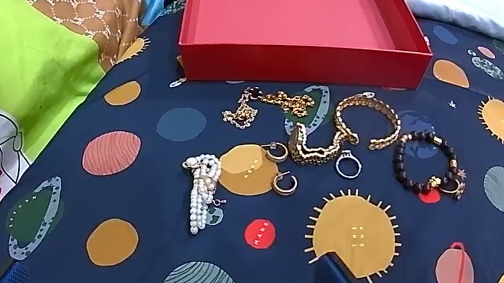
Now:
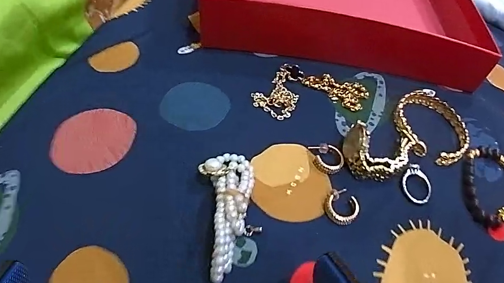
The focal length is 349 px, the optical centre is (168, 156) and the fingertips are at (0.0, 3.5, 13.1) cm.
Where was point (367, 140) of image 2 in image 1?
[304, 137]
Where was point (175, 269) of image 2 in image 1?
[168, 229]
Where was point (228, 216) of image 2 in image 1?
[200, 192]
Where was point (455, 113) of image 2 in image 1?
[390, 108]
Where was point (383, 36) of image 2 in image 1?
[328, 56]
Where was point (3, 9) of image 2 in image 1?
[39, 63]
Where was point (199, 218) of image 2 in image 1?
[184, 197]
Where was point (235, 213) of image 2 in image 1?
[205, 190]
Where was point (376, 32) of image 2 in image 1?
[321, 54]
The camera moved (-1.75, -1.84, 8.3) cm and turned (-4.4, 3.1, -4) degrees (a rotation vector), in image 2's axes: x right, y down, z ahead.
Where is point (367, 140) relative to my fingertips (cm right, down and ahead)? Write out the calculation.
Match in image 1: (304, 137)
Lens distortion: too large to triangulate
Depth by eye ≈ 16.3 cm
Right of the camera ≈ 10.6 cm
Down from the camera ≈ -0.8 cm
Offset = (right, down, depth) - fingertips = (10.6, -0.8, 16.3) - (0.0, 3.5, 13.1) = (10.6, -4.3, 3.2) cm
If I closed now, would that point be between the fingertips? no
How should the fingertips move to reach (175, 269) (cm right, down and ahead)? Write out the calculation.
Match in image 1: (168, 229)
Lens distortion: small
Without the rotation = (168, 229) rotated by (4.4, -3.1, 4) degrees = (145, 201)
Parallax in y = 201 - 269 = -68 px
Pixels from centre = 201 - 156 = 45 px
Depth = (focal length × move down - pixels from centre × move ahead) / parallax = (349 × (-1.84) - 45 × 8.3) / (-68) = (-642.16 - 373.5) / (-68) = -1015.66 / (-68) = 14.9 cm
Right of the camera ≈ 0.3 cm
Down from the camera ≈ 5.1 cm
Offset = (right, down, depth) - fingertips = (0.3, 5.1, 14.9) - (0.0, 3.5, 13.1) = (0.3, 1.6, 1.8) cm
If I closed now, would that point be between the fingertips? no
